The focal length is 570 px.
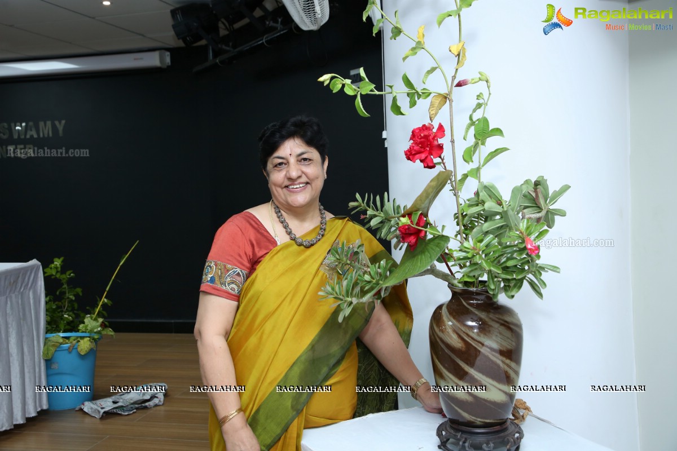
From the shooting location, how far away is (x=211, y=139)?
18.8 feet

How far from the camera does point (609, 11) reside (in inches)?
57.9

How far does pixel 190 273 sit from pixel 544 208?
5162 mm

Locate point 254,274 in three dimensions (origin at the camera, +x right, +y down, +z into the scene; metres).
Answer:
(-0.23, 0.13, 1.55)

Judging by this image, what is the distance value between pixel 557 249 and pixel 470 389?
520 mm

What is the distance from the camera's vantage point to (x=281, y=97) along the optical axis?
198 inches

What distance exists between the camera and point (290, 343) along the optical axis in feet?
4.94

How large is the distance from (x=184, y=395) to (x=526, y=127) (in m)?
3.13

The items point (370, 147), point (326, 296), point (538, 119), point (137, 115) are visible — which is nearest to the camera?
point (326, 296)

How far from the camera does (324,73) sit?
4.55 metres

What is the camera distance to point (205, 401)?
3689mm

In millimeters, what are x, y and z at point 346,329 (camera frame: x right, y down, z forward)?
(22, 277, 1531)

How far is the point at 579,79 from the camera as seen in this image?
1.40m

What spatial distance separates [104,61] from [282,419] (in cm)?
521

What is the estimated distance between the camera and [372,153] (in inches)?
173

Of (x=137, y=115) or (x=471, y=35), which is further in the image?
(x=137, y=115)

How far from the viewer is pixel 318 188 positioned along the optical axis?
5.42ft

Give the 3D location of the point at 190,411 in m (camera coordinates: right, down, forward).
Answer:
(-0.89, 1.13, 3.48)

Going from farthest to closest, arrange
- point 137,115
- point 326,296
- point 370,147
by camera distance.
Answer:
point 137,115
point 370,147
point 326,296

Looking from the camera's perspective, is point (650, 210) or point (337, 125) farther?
point (337, 125)

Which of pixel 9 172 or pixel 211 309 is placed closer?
pixel 211 309

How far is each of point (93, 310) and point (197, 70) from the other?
2589mm

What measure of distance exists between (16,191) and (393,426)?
619 centimetres
